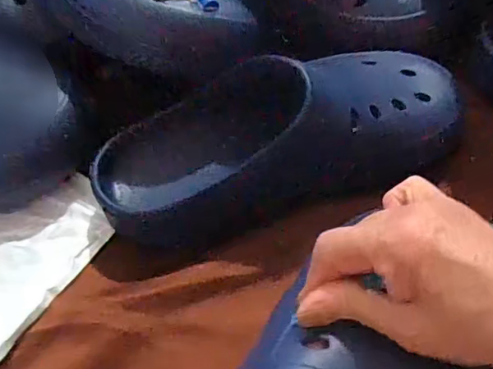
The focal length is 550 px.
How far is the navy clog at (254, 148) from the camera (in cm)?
37.5
